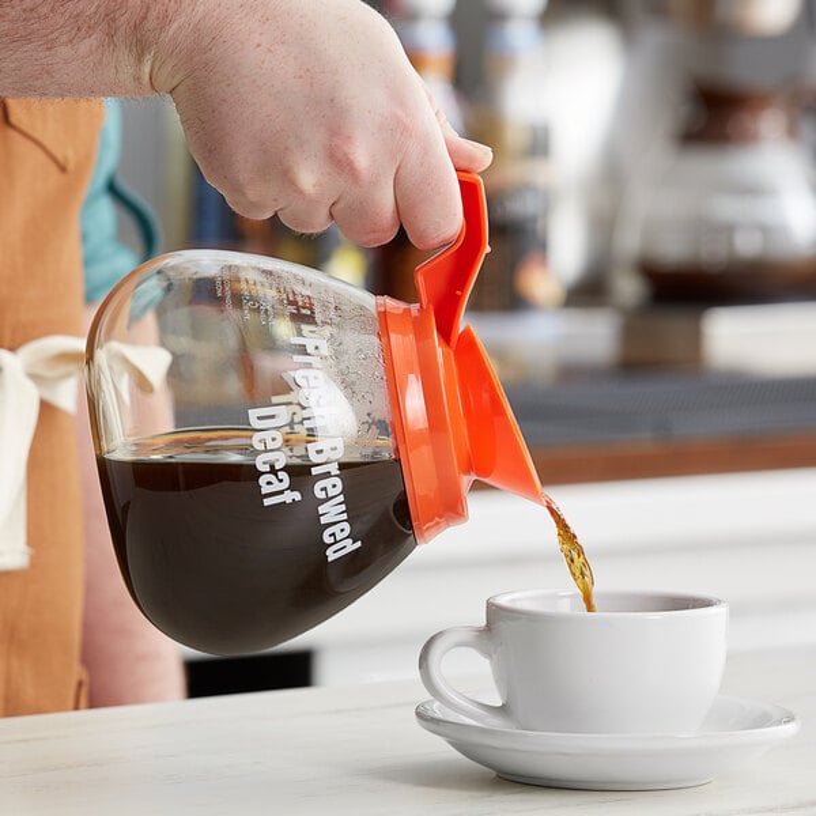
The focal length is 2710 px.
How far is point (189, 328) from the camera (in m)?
1.168
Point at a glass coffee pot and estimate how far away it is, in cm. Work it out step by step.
Position in the image: (287, 435)
Endpoints: (112, 525), (475, 337)
Span in the image = √((475 - 112)² + (525 - 337)²) = 409 px
True span ≈ 16.4 cm
Depth = focal length × true span / span in the image = 2710 × 16.4 / 409 = 108.7 cm
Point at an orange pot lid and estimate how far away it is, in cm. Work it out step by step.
Position in the image: (450, 385)
Endpoints: (456, 521), (459, 176)
Span in the image = √((459 - 456)² + (521 - 176)²) = 345 px
True span ≈ 13.7 cm
Depth = focal length × true span / span in the image = 2710 × 13.7 / 345 = 107.6 cm
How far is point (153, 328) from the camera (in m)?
1.163
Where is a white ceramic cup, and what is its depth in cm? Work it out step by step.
Position in the image: (590, 660)
Endpoints: (419, 665), (724, 657)
Span in the image = √((724 - 419)² + (665 - 657)²) = 305 px
True span ≈ 12.1 cm
Depth = focal length × true span / span in the image = 2710 × 12.1 / 305 = 107.5 cm
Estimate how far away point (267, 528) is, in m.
1.072
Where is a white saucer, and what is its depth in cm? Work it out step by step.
Position in the image: (618, 751)
Endpoints: (422, 726), (797, 729)
Span in the image = √((797 - 422)² + (729 - 726)²) = 375 px
True span ≈ 14.5 cm
Depth = focal length × true span / span in the image = 2710 × 14.5 / 375 = 104.8 cm
